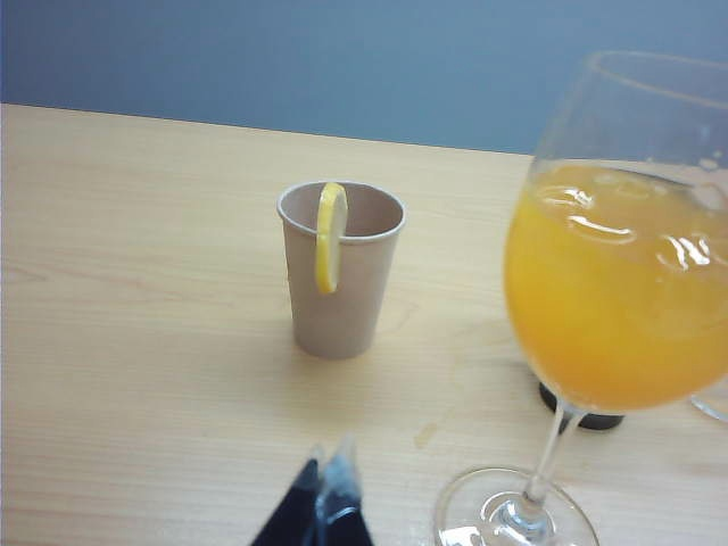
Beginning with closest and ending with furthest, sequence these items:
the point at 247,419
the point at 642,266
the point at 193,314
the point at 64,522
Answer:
the point at 642,266 → the point at 64,522 → the point at 247,419 → the point at 193,314

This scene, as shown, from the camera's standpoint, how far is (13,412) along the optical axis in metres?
0.27

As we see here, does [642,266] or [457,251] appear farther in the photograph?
[457,251]

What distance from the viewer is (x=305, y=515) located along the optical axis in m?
0.08

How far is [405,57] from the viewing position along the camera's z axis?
62.4cm

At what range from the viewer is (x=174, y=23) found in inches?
23.98

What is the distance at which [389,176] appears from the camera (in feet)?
1.91

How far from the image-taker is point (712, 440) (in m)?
0.29

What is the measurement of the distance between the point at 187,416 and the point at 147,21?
52.8 centimetres

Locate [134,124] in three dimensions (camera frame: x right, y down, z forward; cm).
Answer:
(-29.9, -18.8, 65.0)

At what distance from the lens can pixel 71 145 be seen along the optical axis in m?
0.57

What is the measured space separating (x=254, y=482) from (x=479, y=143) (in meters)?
0.55

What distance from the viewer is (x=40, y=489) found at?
0.23 metres

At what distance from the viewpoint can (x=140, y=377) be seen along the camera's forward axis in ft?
0.97

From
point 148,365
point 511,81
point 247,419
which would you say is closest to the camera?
point 247,419

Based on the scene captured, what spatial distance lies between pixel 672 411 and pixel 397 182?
354 millimetres

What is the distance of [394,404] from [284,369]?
0.07 m

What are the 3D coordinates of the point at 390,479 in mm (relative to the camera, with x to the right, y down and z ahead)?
(8, 100, 254)

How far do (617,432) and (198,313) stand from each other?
26.9cm

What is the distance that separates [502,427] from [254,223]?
0.28 metres

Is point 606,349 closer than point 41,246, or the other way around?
point 606,349

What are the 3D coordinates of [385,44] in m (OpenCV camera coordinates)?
(0.013, -0.273, 0.616)

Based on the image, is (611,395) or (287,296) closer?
(611,395)
